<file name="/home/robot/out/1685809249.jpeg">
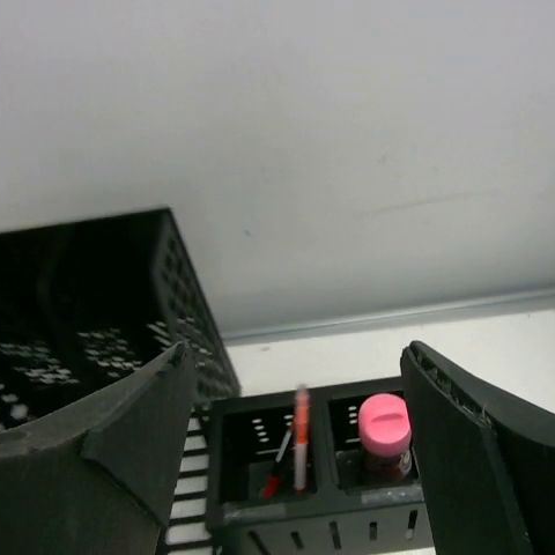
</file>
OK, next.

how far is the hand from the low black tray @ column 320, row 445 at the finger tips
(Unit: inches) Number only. 9.4
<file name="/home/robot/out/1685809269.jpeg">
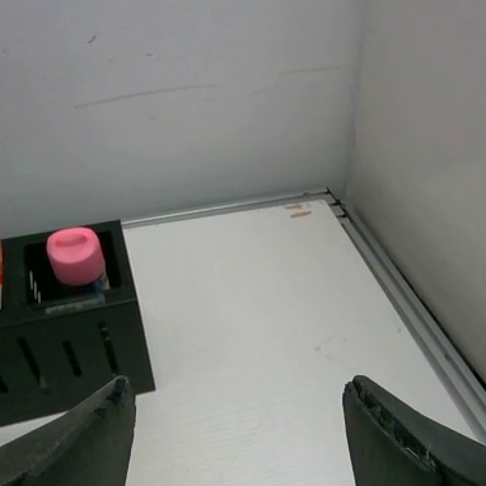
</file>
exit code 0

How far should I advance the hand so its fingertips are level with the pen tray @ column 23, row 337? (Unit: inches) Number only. 6.3
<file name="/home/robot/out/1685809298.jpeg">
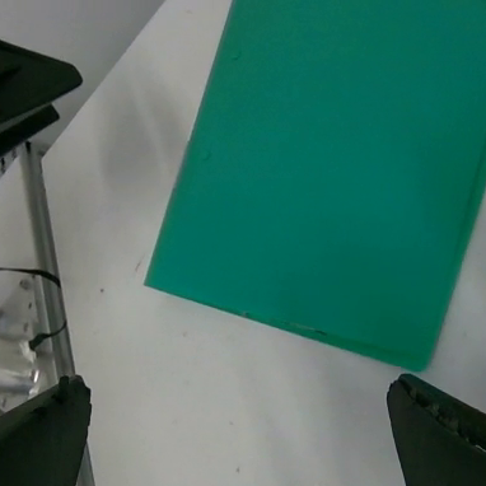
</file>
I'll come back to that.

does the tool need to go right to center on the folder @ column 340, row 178 Yes
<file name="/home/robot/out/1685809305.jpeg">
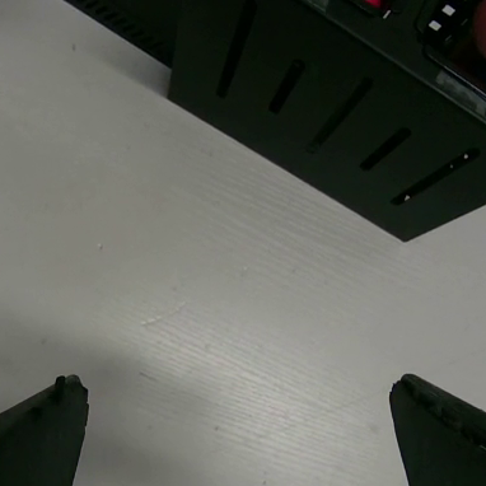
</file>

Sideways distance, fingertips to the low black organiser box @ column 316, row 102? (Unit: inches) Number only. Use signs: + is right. +1.6
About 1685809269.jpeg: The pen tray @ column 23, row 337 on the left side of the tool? Yes
